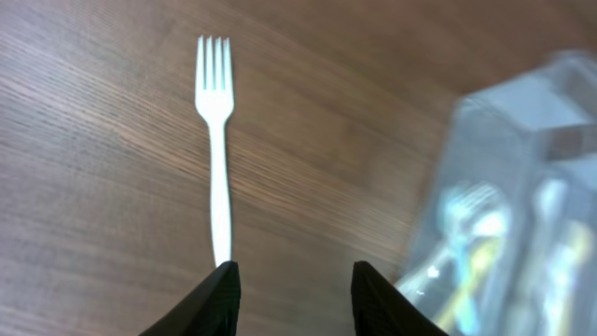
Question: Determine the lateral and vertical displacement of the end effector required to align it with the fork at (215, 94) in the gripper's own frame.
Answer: Shift 6.5 centimeters to the left and 2.0 centimeters up.

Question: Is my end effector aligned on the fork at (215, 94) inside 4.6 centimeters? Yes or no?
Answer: no

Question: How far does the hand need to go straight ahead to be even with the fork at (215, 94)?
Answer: The fork at (215, 94) is 16.7 centimeters ahead.

